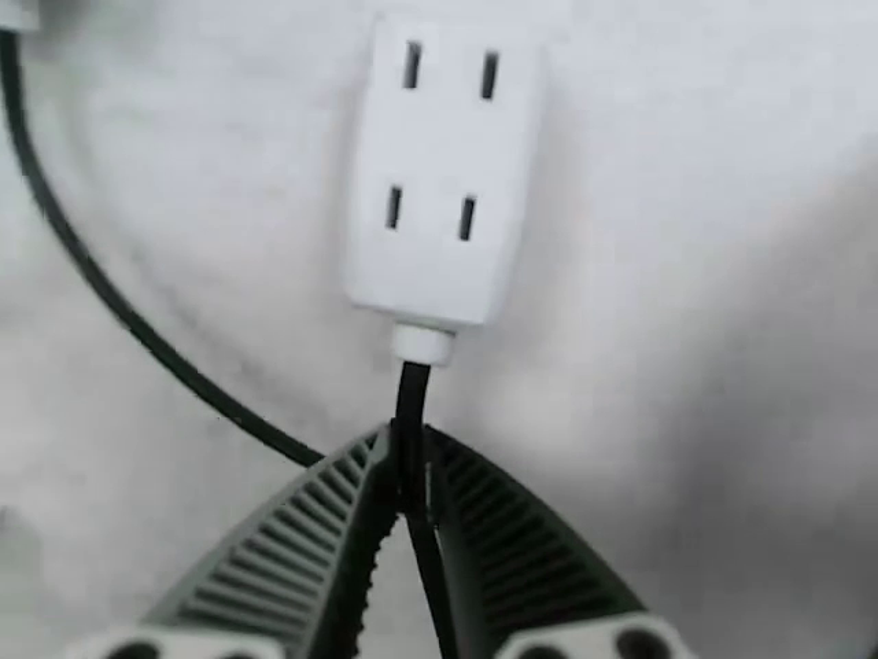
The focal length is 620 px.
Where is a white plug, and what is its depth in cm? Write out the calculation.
Pixel: (453, 102)
Endpoints: (353, 177), (525, 205)
Size in pixels = √((525 - 353)² + (205 - 177)²) = 174 px
Physical size ≈ 2.9 cm
Depth = focal length · physical size / size in pixels = 620 · 2.9 / 174 = 10.3 cm
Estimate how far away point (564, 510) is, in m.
0.167
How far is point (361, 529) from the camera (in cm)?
9.9
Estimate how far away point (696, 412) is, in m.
0.154
